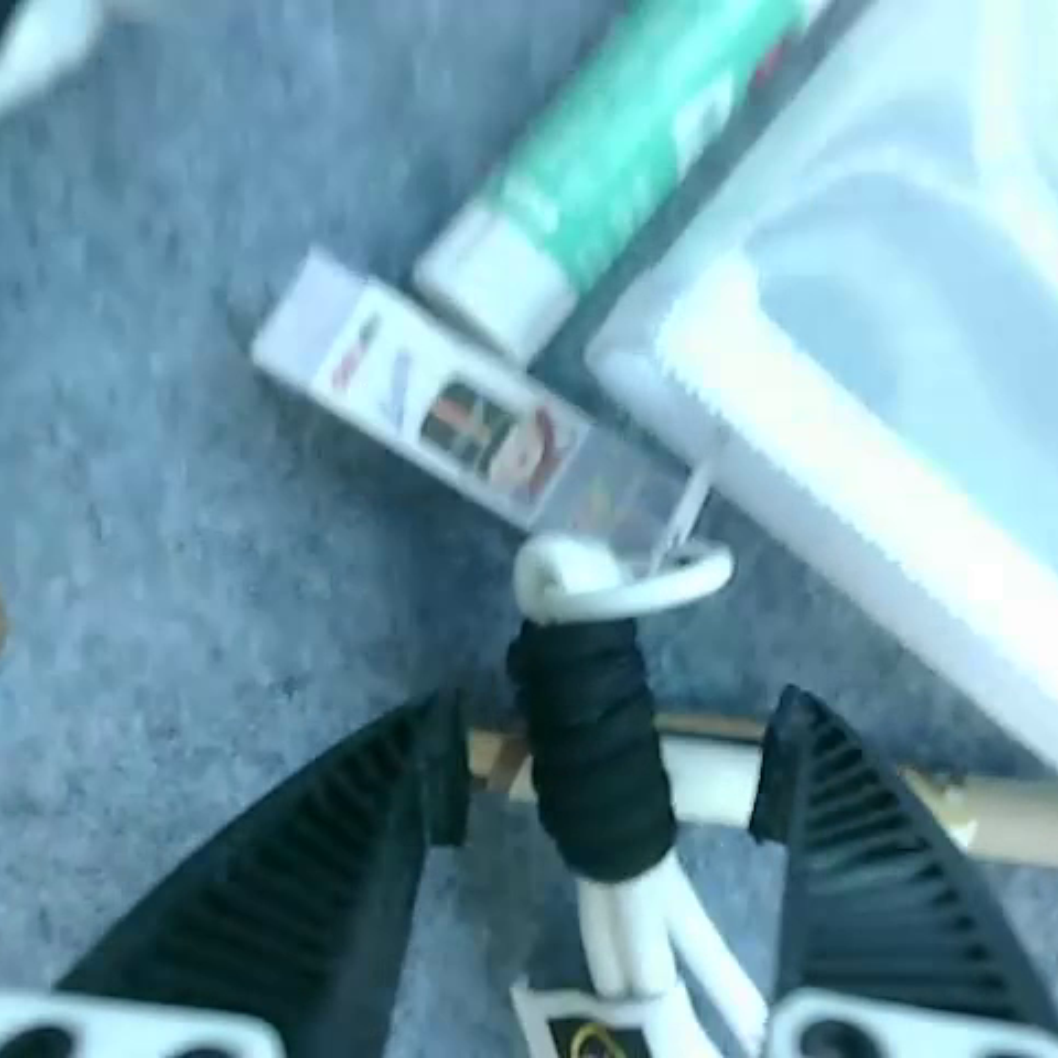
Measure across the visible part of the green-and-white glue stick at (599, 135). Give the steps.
Actual size ≈ 2.0 cm
Opposite edges: (556, 100), (668, 193)
Size in the image = sqrt((668 - 556)^2 + (193 - 100)^2) = 146 px
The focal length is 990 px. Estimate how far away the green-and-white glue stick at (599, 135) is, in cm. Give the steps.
Depth = focal length * actual size / size in the image = 990 * 2.0 / 146 = 13.6 cm
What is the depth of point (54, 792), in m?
0.14
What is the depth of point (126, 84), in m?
0.14
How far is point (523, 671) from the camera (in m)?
0.12
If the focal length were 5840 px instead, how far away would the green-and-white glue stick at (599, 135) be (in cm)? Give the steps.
Depth = focal length * actual size / size in the image = 5840 * 2.0 / 146 = 80.0 cm
